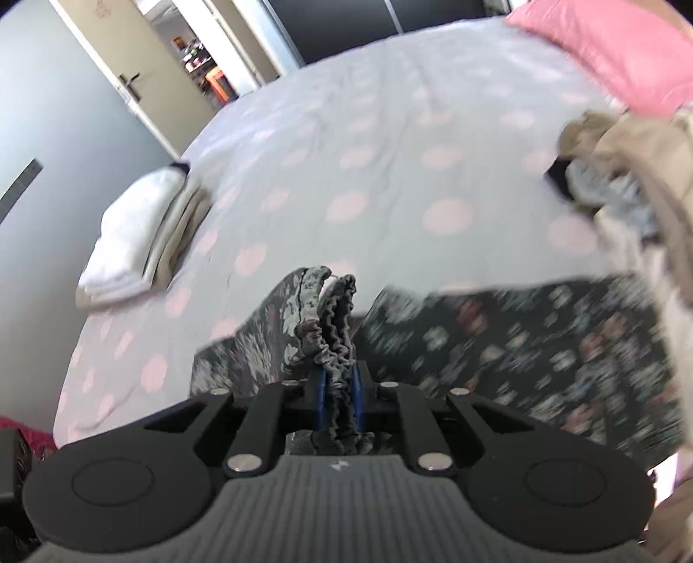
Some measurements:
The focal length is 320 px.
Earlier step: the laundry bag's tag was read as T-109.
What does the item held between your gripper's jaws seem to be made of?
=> Soft fabric
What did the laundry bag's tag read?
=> The laundry bag's tag read T-109.
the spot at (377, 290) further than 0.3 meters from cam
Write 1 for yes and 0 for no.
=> 1
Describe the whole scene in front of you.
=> You are looking over a pale bed or covered surface with a dark floral garment spread out close to your gripper. A folded stack of light cloth lies to the left, and a pink pillow and a loose pile of fabric are on the right. A door stands open in the upper left, showing part of another room.
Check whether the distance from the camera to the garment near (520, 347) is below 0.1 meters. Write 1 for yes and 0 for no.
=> 0
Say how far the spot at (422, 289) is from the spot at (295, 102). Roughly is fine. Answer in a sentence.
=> It comes to 0.90 meters.
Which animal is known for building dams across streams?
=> The beaver
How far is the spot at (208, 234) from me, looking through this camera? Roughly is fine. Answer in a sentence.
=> It's about 0.66 meters away.
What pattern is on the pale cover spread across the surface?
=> Pink polka dots
